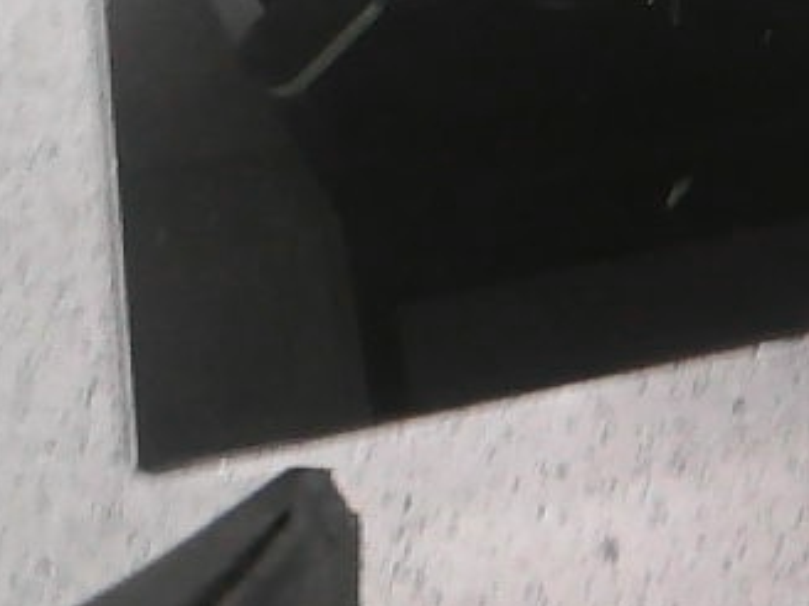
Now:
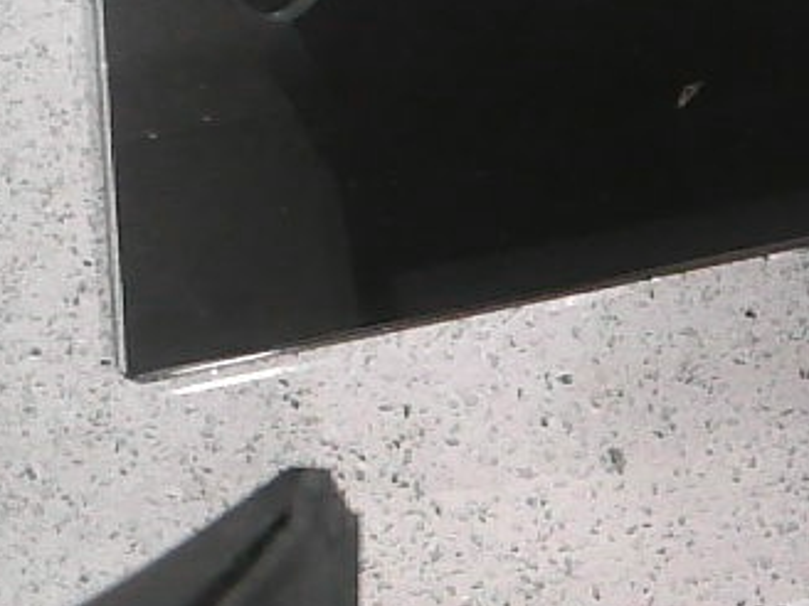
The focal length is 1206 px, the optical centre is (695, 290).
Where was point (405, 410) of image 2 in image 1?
[407, 500]
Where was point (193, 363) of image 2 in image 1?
[203, 454]
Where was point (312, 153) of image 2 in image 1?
[317, 247]
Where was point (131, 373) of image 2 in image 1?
[144, 464]
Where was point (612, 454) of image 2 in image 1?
[607, 543]
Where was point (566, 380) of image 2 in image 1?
[562, 470]
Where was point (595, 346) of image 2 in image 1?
[590, 436]
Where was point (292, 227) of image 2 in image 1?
[298, 321]
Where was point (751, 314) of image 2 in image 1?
[740, 403]
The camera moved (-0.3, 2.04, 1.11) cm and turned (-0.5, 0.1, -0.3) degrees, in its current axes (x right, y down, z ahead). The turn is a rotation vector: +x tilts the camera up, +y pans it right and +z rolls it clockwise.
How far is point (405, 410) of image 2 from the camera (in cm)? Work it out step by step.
In image 1: (407, 500)
Lens distortion: small
Corrected for the turn = (407, 500) rotated by (0.5, -0.1, 0.3) degrees = (404, 488)
Disparity in y = 488 - 410 = 78 px
Pixels from centre = 488 - 290 = 198 px
Depth = (focal length · move down - pixels from centre · move ahead) / disparity = (1206 · 2.04 - 198 · 1.11) / 78 = (2460.24 - 219.78) / 78 = 2240.46 / 78 = 28.7 cm
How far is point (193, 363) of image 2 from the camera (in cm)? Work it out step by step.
In image 1: (203, 454)
Lens distortion: small
Corrected for the turn = (203, 454) rotated by (0.5, -0.1, 0.3) degrees = (200, 441)
Disparity in y = 441 - 363 = 78 px
Pixels from centre = 441 - 290 = 151 px
Depth = (focal length · move down - pixels from centre · move ahead) / disparity = (1206 · 2.04 - 151 · 1.11) / 78 = (2460.24 - 167.61) / 78 = 2292.63 / 78 = 29.4 cm
